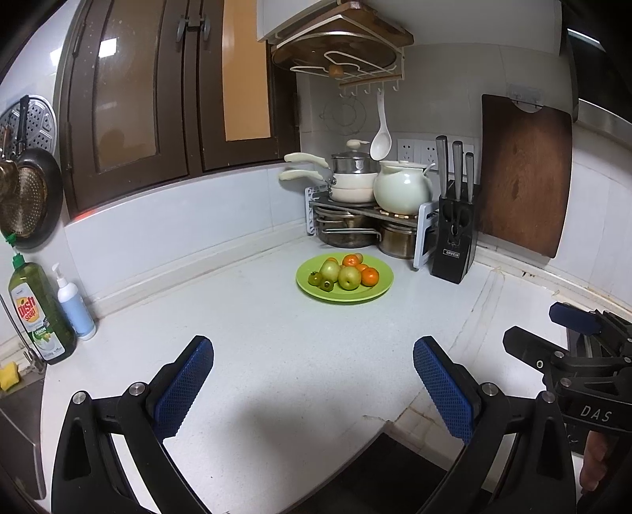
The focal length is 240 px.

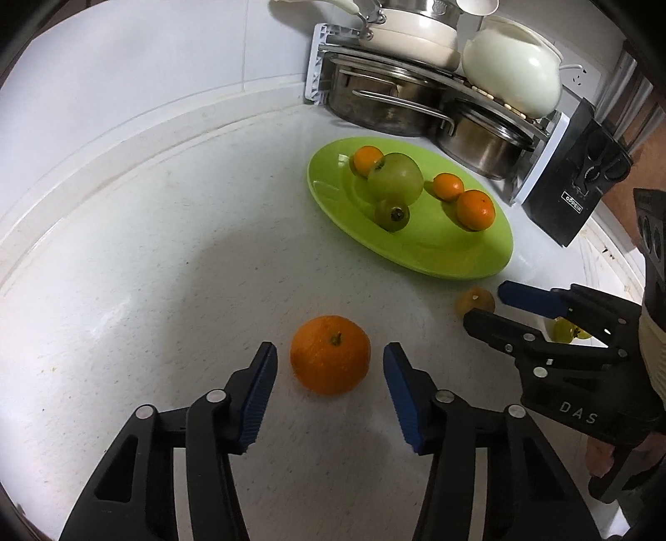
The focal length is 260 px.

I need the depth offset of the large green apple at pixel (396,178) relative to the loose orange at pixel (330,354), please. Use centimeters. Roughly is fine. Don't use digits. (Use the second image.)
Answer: Eight centimetres.
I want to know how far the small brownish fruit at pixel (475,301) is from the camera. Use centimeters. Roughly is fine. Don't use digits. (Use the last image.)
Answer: Sixteen centimetres.
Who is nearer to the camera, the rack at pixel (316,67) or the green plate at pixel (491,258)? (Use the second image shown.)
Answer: The green plate.
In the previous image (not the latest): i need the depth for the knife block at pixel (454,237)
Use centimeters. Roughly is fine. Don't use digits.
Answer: Forty-nine centimetres.
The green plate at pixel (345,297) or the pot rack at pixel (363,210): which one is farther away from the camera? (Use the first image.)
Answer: The pot rack.
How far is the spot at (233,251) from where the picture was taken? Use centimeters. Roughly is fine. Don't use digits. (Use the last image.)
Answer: Eighteen centimetres.
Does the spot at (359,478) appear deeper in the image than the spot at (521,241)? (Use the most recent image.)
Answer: No.
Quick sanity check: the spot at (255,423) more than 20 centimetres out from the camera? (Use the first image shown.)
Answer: Yes.
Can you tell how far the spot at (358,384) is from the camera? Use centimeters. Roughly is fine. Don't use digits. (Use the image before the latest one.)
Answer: Thirty-one centimetres.
